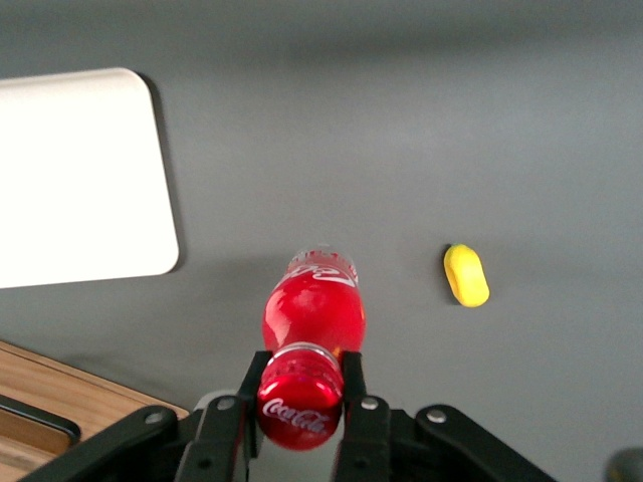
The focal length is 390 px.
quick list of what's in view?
red Coca-Cola bottle, small yellow object, white flat panel, wooden item with dark handle, black gripper, grey surface
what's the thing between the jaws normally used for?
holding a soft drink
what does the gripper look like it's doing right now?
It seems to be gripping an object, probably to pick it up or put it down.
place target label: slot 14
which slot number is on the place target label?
The place target label says slot 14.
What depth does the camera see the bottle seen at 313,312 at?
159 mm
